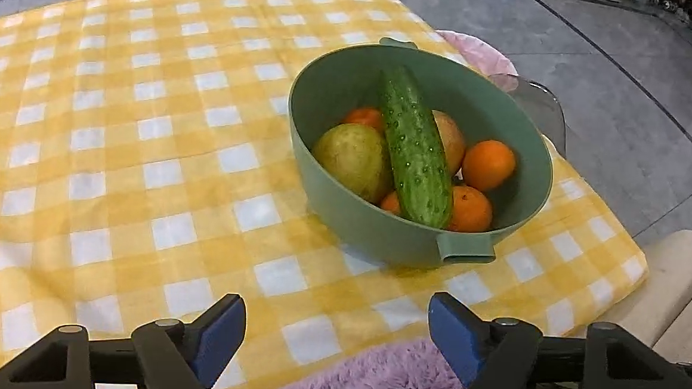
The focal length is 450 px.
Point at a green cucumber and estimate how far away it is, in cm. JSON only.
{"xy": [419, 165], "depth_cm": 26.4}
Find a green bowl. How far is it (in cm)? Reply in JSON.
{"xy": [339, 82], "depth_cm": 34.1}
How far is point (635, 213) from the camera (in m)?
1.02
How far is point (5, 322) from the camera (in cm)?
21.8
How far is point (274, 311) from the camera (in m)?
0.27
